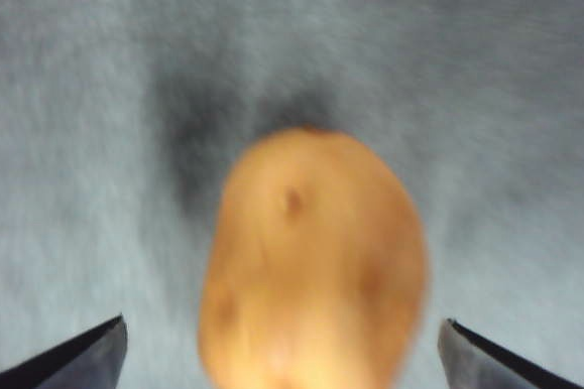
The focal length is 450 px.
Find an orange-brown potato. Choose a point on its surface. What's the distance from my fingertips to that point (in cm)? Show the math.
Where the fingertips would meet: at (291, 328), depth ≈ 13.4 cm
Orange-brown potato: at (316, 281), depth ≈ 11.2 cm
Forward = object depth - fingertip depth = 11.2 - 13.4 = -2.2 cm
Right of the fingertips ≈ 0.6 cm
Down from the fingertips ≈ -1.6 cm
Straight-line distance = √(forward² + right² + down²) = √((-2.2)² + 0.6² + (-1.6)²) = 2.8 cm
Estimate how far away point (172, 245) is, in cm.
17.0
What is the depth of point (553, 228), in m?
0.16
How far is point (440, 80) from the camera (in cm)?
15.0
